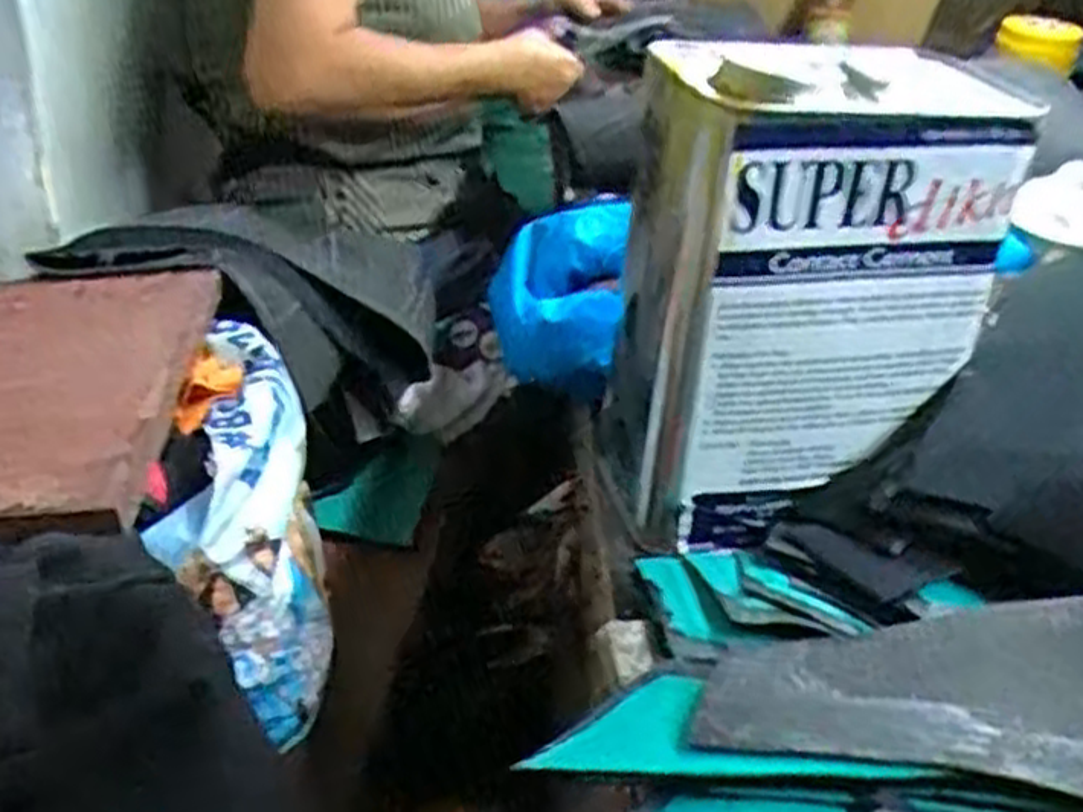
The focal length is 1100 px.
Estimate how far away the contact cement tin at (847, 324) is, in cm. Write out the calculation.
Edges: (744, 41), (744, 545)
True span ≈ 25.1 cm
Span in pixels = 545 − 41 = 504 px
Distance from the camera = focal length × true span ÷ span in pixels = 1100 × 25.1 ÷ 504 = 54.8 cm
